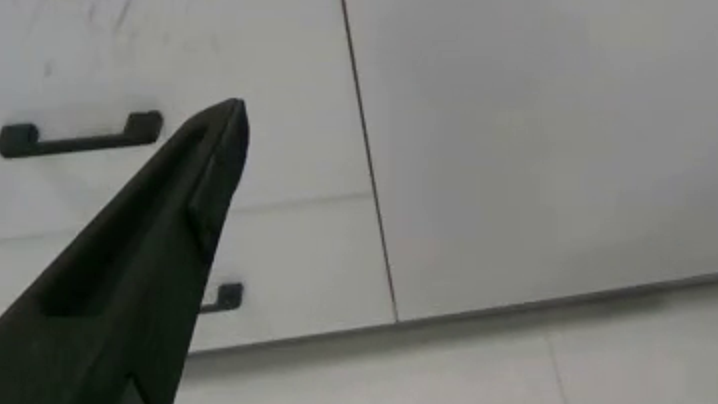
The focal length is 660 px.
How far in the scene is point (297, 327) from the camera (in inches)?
26.95

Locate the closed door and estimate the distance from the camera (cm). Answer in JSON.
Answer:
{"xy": [599, 29], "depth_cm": 42.2}

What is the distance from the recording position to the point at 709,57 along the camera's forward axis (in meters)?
0.445

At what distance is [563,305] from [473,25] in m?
0.479

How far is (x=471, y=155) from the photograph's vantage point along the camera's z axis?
0.507m

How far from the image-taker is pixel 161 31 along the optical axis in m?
0.419

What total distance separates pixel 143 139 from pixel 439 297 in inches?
12.88

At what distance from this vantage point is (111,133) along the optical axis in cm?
48.3

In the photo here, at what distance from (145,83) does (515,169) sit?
0.279 metres

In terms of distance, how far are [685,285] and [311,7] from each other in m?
0.619

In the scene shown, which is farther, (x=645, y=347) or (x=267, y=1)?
(x=645, y=347)

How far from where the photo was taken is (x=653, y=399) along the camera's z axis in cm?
70.6

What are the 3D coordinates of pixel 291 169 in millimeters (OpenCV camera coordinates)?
(-50, -26, 511)

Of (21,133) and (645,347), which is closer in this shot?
(21,133)

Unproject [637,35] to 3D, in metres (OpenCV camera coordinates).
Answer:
(0.193, -0.116, 0.428)

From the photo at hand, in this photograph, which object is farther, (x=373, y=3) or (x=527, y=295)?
(x=527, y=295)

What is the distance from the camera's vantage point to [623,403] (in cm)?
70.8

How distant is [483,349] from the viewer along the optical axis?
771 mm

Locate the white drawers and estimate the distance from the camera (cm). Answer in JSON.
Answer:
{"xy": [101, 91], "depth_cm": 45.5}
